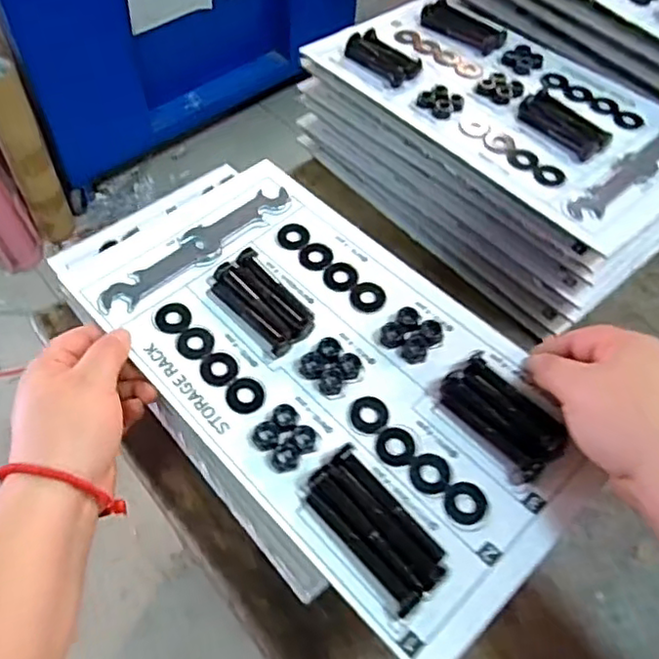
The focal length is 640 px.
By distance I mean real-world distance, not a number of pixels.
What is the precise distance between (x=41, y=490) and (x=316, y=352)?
0.596ft

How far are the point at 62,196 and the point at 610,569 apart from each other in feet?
4.658

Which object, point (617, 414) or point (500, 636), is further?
point (500, 636)

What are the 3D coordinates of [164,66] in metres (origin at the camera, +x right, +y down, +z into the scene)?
(-0.407, -0.646, 1.526)

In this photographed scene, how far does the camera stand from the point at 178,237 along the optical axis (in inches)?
18.22

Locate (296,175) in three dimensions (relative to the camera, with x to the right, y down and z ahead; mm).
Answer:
(-37, -166, 682)

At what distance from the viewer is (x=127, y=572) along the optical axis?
105.3 cm

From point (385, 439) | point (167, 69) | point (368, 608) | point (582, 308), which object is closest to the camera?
point (368, 608)

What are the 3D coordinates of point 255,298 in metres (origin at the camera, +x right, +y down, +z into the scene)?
(-0.052, -0.022, 0.435)

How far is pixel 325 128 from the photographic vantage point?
0.646 meters

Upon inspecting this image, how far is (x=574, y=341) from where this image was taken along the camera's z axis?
1.335ft

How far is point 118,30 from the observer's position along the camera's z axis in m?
1.377

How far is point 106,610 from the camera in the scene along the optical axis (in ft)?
3.375

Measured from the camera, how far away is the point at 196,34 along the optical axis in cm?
154.6

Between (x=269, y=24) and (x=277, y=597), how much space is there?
1.605 m

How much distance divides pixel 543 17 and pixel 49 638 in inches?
26.52

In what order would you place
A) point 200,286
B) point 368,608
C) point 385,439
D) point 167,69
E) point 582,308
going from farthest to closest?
point 167,69 → point 582,308 → point 200,286 → point 385,439 → point 368,608

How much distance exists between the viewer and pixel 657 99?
0.606 m

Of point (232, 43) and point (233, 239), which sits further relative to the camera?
point (232, 43)

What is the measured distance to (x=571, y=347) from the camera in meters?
0.409

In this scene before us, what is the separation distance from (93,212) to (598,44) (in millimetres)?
1319

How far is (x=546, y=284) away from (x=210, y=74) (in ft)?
4.455
